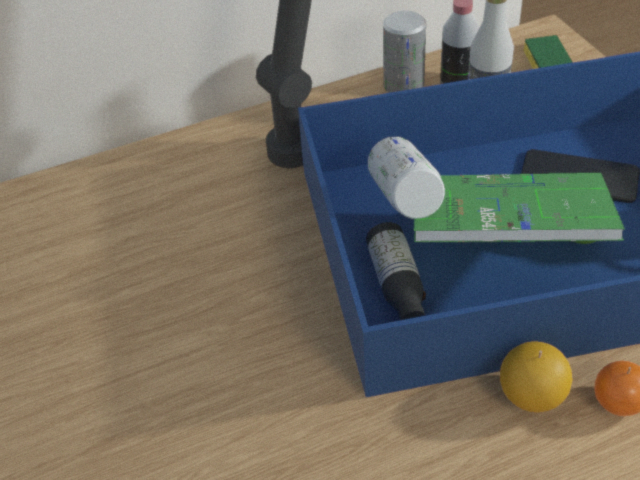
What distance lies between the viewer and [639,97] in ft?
4.24

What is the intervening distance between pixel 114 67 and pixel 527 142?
0.66m

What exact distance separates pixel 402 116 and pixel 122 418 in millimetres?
559

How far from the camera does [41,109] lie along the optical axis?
1388 mm

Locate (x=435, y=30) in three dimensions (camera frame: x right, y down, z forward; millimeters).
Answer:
(212, -385, 1606)

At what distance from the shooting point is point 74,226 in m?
1.23

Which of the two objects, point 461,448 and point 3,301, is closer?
point 461,448

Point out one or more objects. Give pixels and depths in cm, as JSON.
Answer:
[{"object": "sponge", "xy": [546, 51], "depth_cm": 141.9}]

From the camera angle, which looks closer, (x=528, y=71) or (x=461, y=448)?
(x=461, y=448)

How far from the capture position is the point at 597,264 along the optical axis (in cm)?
111.9

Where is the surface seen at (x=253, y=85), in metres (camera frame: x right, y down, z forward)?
(-0.116, -0.269, 1.523)

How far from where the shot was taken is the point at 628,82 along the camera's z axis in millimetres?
1266

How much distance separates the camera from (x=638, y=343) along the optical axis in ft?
3.38

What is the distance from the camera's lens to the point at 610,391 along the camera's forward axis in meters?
0.94

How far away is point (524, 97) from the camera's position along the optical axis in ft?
4.10

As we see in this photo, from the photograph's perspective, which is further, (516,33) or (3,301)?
(516,33)

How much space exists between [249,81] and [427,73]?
0.31 metres

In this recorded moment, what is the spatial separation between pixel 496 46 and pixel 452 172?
0.608 ft
